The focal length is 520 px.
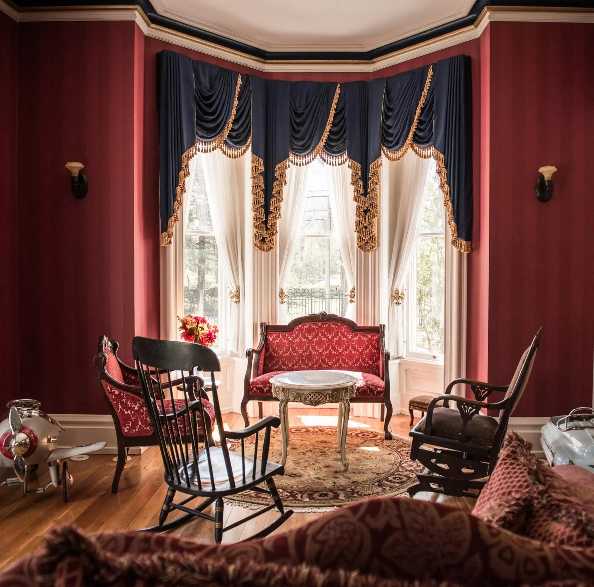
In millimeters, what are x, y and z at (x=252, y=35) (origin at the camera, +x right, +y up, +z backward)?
(-419, 2433, -4863)

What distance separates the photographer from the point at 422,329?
5297 millimetres

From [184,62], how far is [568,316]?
3835 millimetres

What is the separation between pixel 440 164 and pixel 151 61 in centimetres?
265

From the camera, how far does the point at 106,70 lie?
13.4 feet

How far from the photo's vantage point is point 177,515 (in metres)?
3.03

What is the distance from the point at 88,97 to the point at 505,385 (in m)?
4.03

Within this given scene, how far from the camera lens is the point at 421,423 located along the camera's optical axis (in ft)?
11.1

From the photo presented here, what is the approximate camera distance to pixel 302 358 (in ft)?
16.6

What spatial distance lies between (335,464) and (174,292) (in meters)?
2.06

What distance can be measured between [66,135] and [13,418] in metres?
2.25

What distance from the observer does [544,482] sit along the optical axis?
1.11 metres

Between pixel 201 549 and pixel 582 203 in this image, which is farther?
pixel 582 203

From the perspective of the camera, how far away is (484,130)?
13.9 ft

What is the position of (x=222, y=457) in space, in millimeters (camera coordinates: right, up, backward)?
(-412, -910, -2867)

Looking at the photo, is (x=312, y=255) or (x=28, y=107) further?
(x=312, y=255)

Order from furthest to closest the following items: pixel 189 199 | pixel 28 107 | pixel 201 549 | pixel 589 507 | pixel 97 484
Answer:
1. pixel 189 199
2. pixel 28 107
3. pixel 97 484
4. pixel 589 507
5. pixel 201 549

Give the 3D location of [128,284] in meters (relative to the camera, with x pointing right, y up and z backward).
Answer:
(-1.34, 0.07, -4.11)

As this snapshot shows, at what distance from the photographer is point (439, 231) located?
5.14 metres

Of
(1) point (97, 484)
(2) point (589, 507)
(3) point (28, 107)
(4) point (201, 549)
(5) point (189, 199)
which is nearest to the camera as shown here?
(4) point (201, 549)

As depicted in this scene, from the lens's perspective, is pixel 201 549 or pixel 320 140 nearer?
pixel 201 549

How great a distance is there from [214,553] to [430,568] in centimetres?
33

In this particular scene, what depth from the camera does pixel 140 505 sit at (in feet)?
10.4
